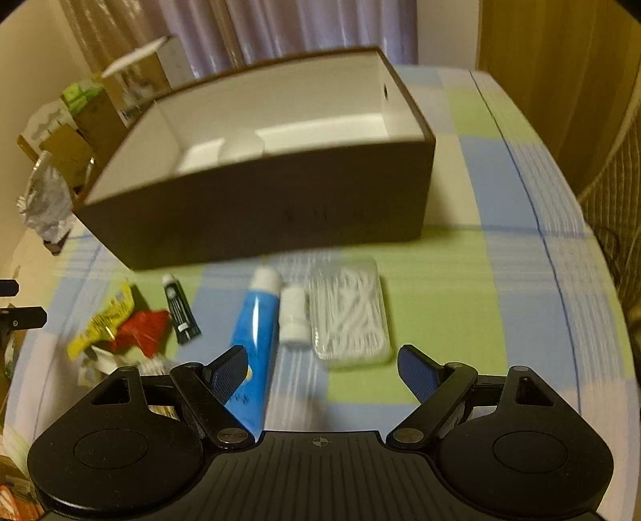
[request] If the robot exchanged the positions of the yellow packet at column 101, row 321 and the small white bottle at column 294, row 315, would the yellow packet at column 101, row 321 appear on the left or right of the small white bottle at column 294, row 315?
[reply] right
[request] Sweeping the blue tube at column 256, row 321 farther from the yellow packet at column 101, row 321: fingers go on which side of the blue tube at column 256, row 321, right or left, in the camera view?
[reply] left
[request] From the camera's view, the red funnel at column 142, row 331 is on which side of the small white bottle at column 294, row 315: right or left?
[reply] left
